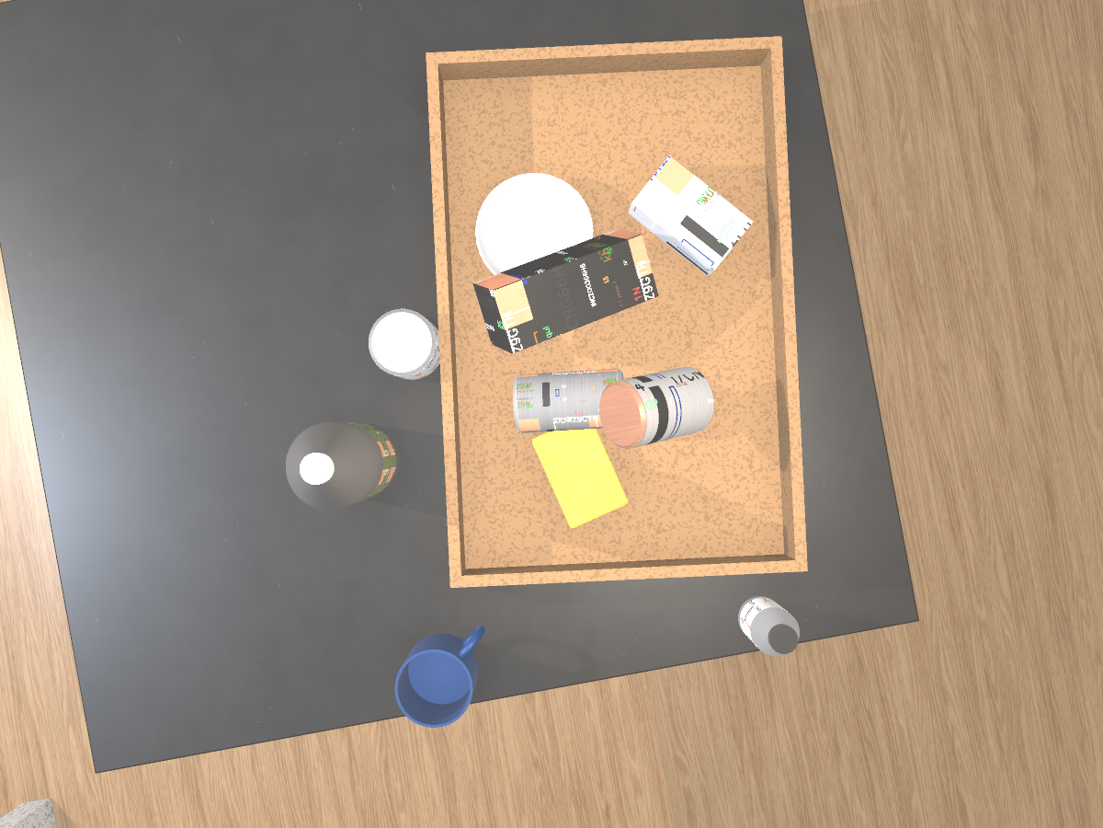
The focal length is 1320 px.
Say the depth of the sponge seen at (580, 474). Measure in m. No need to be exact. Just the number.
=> 1.5
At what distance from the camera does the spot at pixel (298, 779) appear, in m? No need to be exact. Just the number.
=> 2.4
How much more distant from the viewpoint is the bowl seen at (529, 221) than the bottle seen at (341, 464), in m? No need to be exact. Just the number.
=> 0.3
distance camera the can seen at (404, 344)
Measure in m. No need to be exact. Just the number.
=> 1.4
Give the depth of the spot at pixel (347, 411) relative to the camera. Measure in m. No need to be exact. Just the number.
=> 1.6
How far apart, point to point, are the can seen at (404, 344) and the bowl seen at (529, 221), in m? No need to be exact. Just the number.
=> 0.2
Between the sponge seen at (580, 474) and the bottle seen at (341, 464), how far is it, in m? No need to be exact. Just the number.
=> 0.3
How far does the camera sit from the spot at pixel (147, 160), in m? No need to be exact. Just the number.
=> 1.6
